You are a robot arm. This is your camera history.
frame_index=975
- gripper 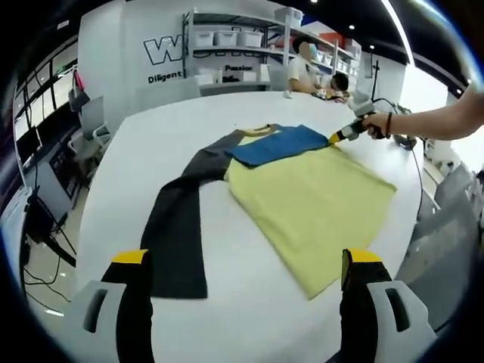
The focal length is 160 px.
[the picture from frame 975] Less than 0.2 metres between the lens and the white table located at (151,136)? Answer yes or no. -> no
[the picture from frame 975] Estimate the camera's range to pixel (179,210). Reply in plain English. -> 0.242 metres, roughly.
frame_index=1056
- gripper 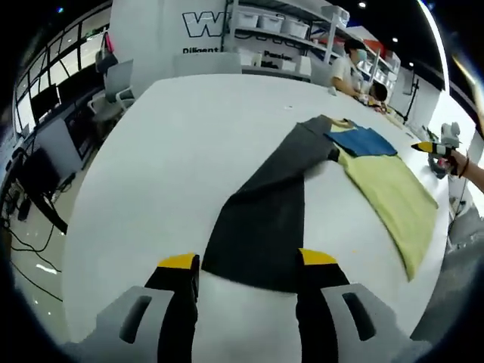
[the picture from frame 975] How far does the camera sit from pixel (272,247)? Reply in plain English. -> Roughly 0.202 metres.
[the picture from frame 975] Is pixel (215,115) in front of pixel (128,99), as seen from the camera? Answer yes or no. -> yes
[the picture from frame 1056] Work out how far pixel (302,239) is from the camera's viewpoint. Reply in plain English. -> Roughly 0.148 metres from the viewpoint.
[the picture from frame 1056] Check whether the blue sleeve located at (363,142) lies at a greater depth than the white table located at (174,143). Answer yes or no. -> yes
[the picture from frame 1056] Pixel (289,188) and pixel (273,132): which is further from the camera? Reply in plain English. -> I think pixel (273,132).
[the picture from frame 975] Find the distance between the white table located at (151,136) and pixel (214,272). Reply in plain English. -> That's roughly 0.493 metres.
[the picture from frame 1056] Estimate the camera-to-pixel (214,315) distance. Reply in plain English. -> Somewhere near 0.094 metres.
